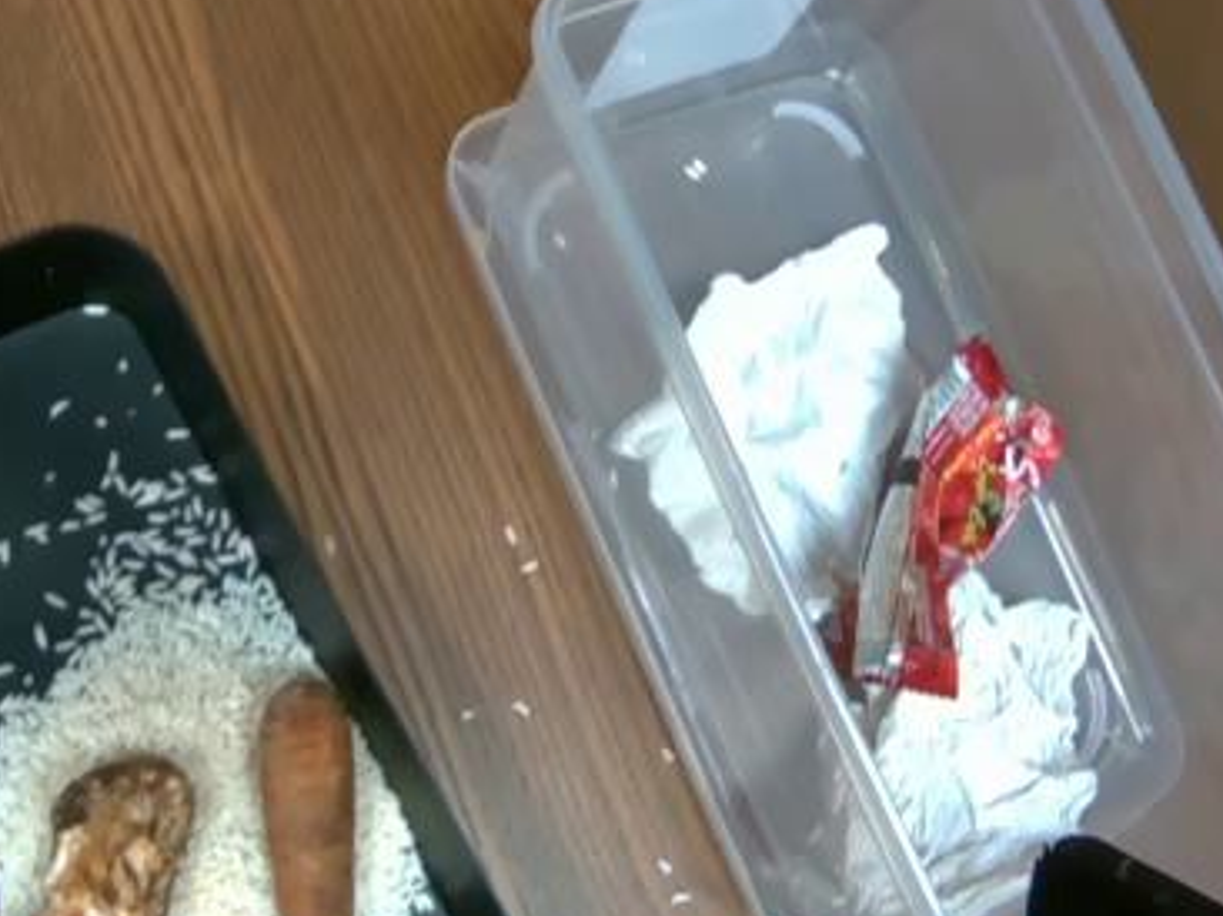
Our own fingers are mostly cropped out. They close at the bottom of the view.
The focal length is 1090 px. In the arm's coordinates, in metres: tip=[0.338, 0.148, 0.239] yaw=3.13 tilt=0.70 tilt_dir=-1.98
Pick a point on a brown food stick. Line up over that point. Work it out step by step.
Brown food stick: at (305, 760)
Going straight down, the gripper lands at: (258, 749)
Offset right in the image ≈ 0.012 m
Offset up in the image ≈ -0.002 m
Image right, in the arm's axes = (cos(yaw), sin(yaw)) = (cos(3.13), sin(3.13)) = (-1.000, 0.012)
Image up, in the arm's axes = (-sin(yaw), cos(yaw)) = (-0.012, -1.000)
Move = offset right × image right + offset up × image up = 0.012 × (-1.000, 0.012) + (-0.002) × (-0.012, -1.000) = (-0.012, 0.002) m
Target = tip + move = (0.338, 0.148) + (-0.012, 0.002) = (0.326, 0.150) m
Length of the move = √((-0.012)² + 0.002²) = 0.012 m
Lined up before moving (within 0.02 m)? 0.012 < 0.02, so yes
